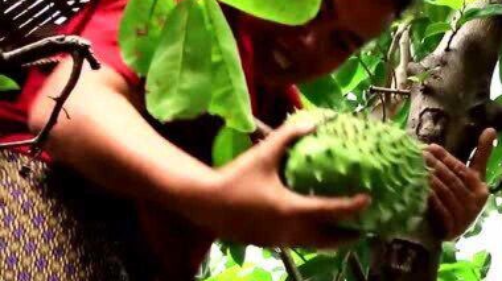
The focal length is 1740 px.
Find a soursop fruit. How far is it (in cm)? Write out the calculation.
Pixel: (361, 169)
Edges: (288, 123), (426, 205)
Size in the image = sqrt((426 - 288)^2 + (205 - 123)^2) = 161 px
True size ≈ 16.1 cm
Depth = focal length * true size / size in the image = 1740 * 16.1 / 161 = 174.0 cm
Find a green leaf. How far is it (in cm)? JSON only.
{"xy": [227, 73], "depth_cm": 162.4}
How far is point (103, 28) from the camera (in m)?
1.840
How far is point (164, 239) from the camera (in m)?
1.989
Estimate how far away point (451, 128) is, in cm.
228.3
